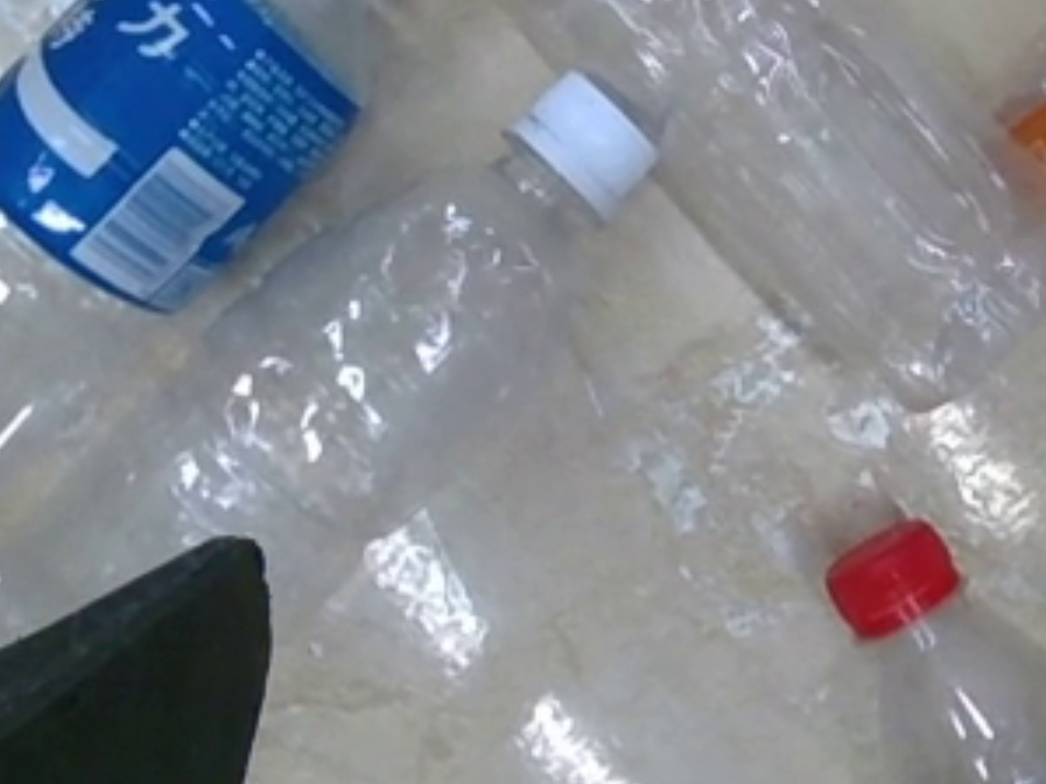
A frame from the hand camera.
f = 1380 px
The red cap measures 2.2 cm across.
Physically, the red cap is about 3.1 cm in length.
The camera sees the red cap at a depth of 33.8 cm.
